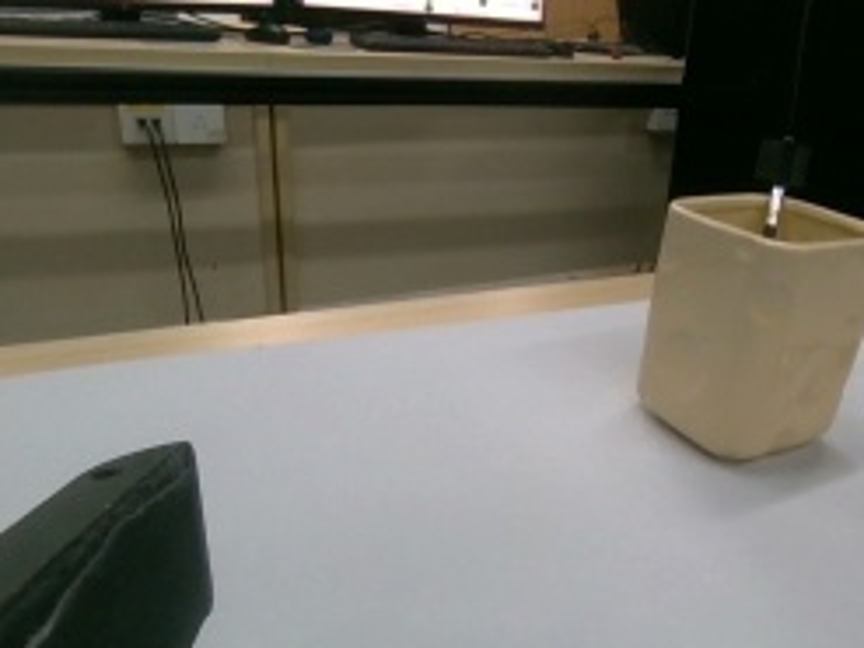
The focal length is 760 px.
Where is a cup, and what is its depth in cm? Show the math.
Position in the image: (760, 299)
Edge pixels: (653, 294), (853, 358)
Size in pixels = sqrt((853 - 653)^2 + (358 - 294)^2) = 210 px
Physical size: about 9.6 cm
Depth = focal length * physical size / size in pixels = 760 * 9.6 / 210 = 34.7 cm
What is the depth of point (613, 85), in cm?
126.6
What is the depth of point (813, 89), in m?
1.11
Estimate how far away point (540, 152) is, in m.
1.71
